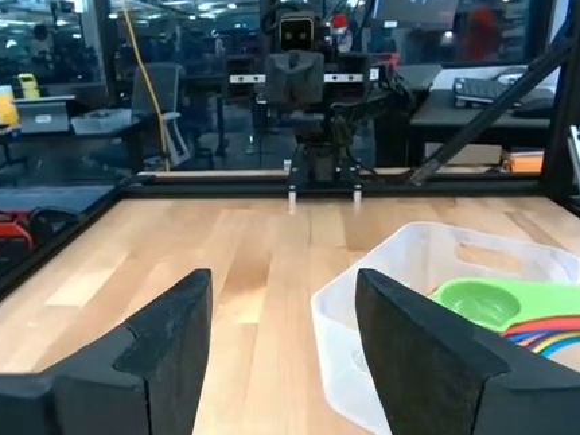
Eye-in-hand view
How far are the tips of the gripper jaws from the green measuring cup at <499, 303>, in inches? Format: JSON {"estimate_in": 10.3}
